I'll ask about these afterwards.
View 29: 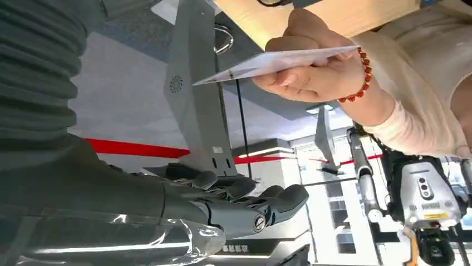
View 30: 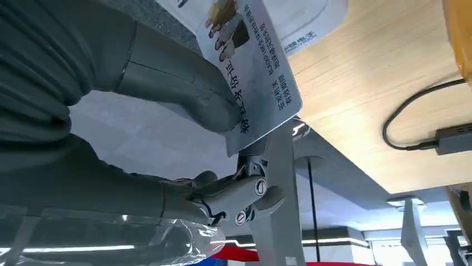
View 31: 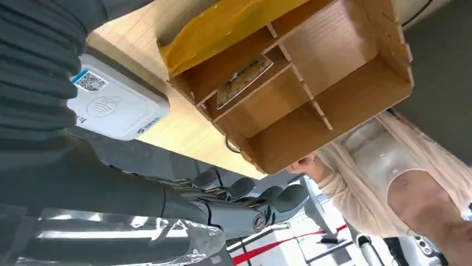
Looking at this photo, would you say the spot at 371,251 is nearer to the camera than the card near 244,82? Nope.
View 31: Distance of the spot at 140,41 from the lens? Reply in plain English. About 25 cm.
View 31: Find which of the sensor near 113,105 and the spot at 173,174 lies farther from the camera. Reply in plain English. The spot at 173,174 is more distant.
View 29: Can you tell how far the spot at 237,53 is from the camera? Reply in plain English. Maybe 197 cm.
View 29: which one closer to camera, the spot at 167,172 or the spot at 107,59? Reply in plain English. the spot at 167,172
